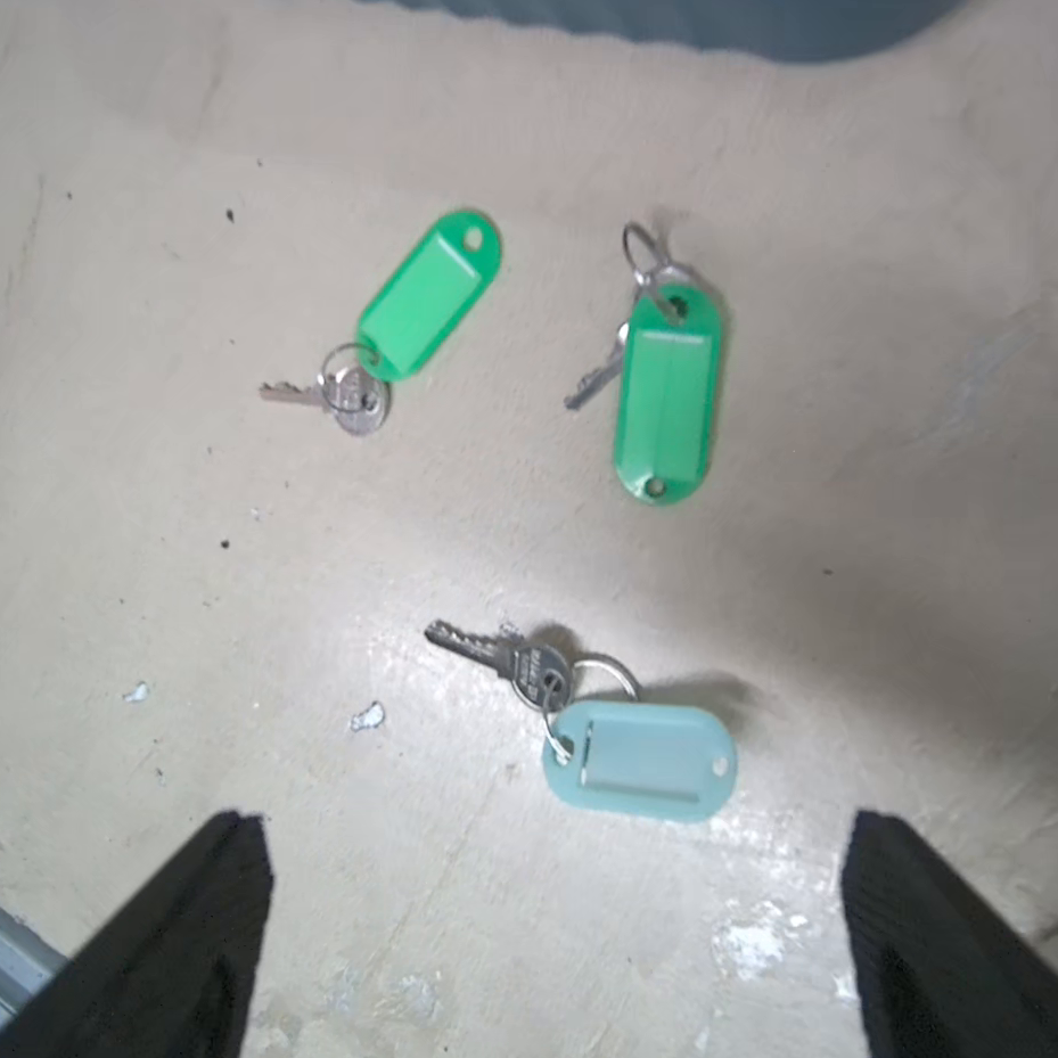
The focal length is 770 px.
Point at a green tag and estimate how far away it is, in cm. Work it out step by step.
Position in the image: (448, 272)
Opposite edges: (369, 367), (489, 220)
Size in the image = sqrt((489 - 369)**2 + (367 - 220)**2) = 190 px
Real size ~ 4.9 cm
Depth = focal length * real size / size in the image = 770 * 4.9 / 190 = 19.9 cm
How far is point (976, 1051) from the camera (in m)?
0.07
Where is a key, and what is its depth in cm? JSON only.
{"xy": [532, 666], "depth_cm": 19.2}
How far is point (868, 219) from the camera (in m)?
0.17
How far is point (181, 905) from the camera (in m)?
0.08
